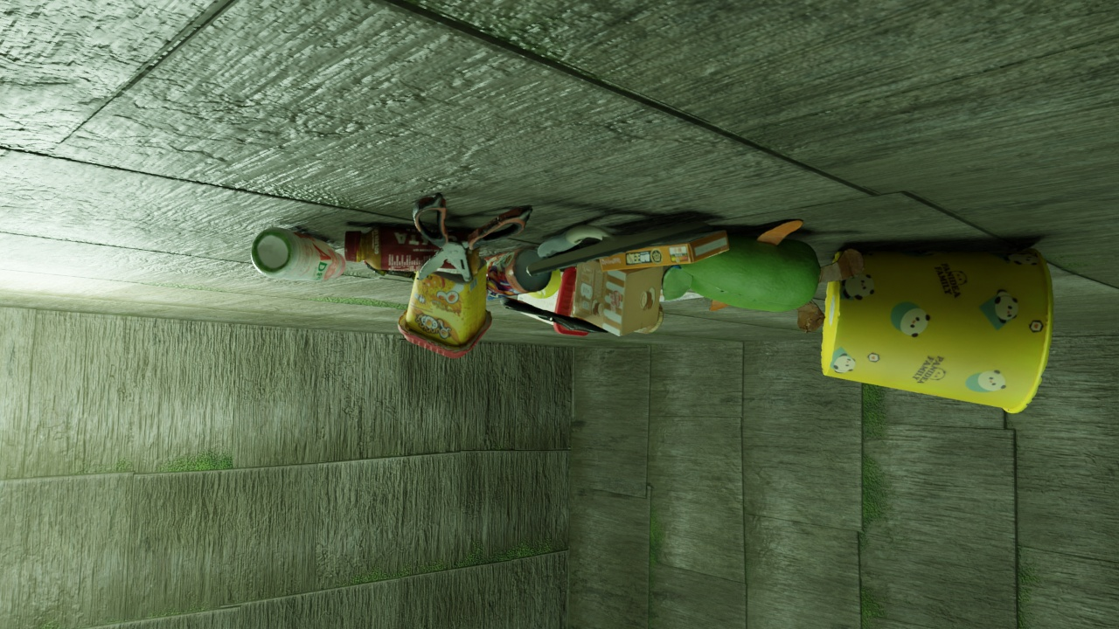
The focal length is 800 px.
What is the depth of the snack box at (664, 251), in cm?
99.2
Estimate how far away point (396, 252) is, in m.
1.030
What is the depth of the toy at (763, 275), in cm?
105.3
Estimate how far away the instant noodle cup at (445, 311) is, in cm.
114.0
